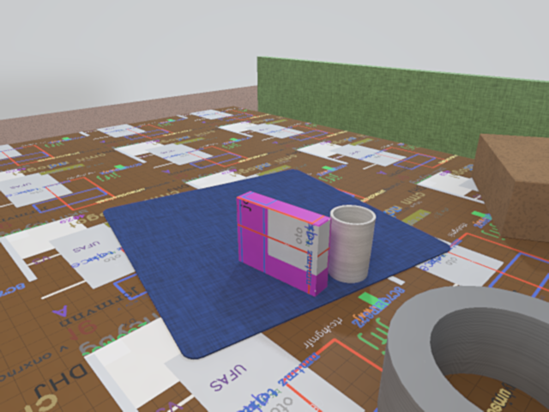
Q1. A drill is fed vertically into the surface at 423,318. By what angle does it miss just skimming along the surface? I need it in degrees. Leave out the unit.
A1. 90

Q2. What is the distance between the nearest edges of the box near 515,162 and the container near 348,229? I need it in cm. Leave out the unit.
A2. 15.0

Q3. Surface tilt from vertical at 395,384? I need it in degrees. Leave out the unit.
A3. 0

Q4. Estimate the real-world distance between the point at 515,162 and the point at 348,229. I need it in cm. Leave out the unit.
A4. 22.7

